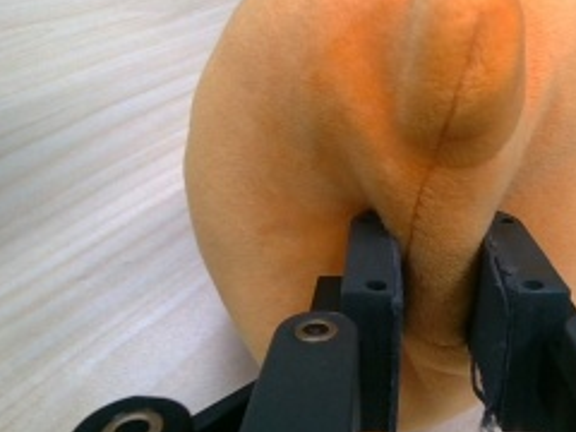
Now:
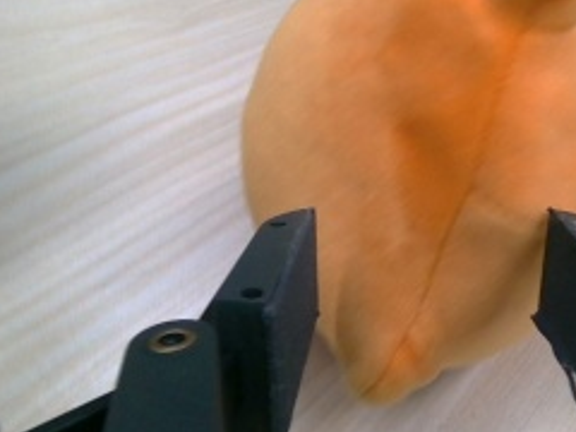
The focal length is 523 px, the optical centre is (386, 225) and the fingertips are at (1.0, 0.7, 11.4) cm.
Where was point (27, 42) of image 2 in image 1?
[20, 34]
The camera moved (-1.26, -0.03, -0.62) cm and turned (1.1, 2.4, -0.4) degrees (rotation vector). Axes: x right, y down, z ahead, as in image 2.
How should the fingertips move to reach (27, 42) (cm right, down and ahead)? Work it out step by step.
In image 1: (20, 34)
Lens distortion: small
Corrected for the turn = (20, 34) rotated by (-1.1, -2.4, 0.4) degrees = (-10, 37)
Parallax in x = -10 - 27 = -37 px
Pixels from centre = -10 - 386 = -396 px
Depth = (focal length * move right - pixels from centre * move ahead) / parallax = (523 * (-1.26) - (-396) * (-0.62)) / (-37) = (-658.98 - 245.52) / (-37) = -904.5 / (-37) = 24.4 cm
Right of the camera: about -16.9 cm
Down from the camera: about -8.7 cm
Offset = (right, down, depth) - fingertips = (-16.9, -8.7, 24.4) - (1.0, 0.7, 11.4) = (-17.9, -9.4, 13.0) cm
If I closed now, would that point be between the fingertips? no
